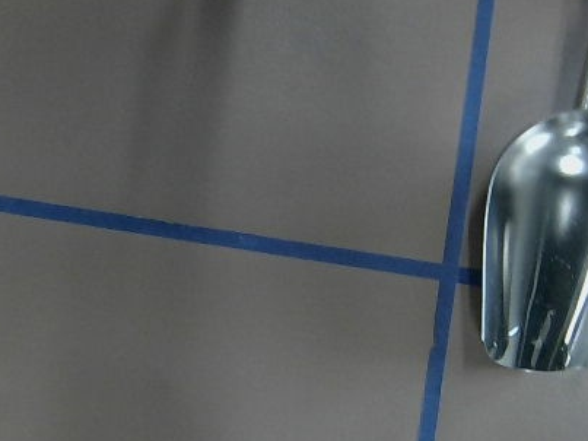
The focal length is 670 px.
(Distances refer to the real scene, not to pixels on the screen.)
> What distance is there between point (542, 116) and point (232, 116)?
roughly 18.9 centimetres
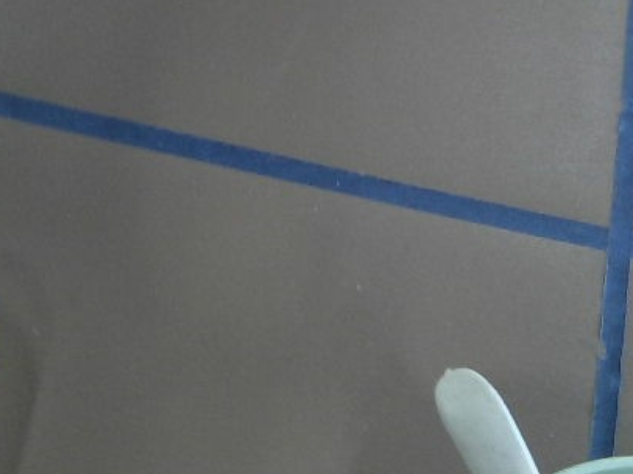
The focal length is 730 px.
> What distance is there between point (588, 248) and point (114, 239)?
roughly 18.1 centimetres
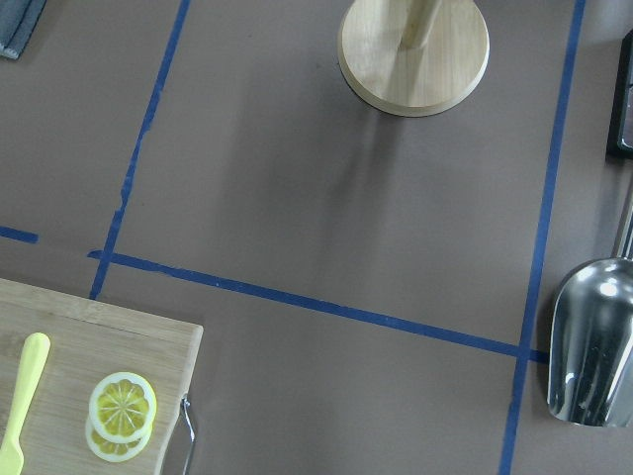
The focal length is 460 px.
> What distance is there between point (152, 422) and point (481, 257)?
roughly 33.2 centimetres
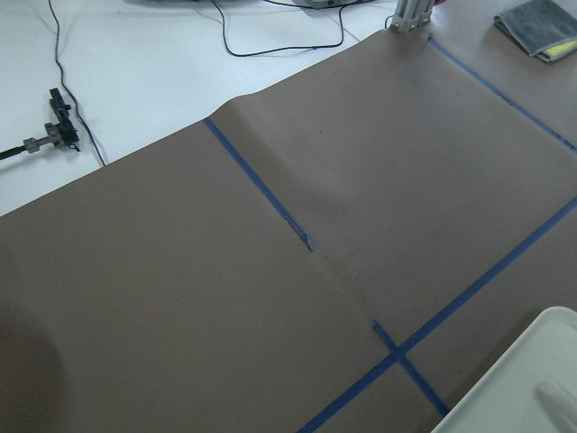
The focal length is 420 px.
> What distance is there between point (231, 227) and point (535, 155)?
roughly 43.4 centimetres
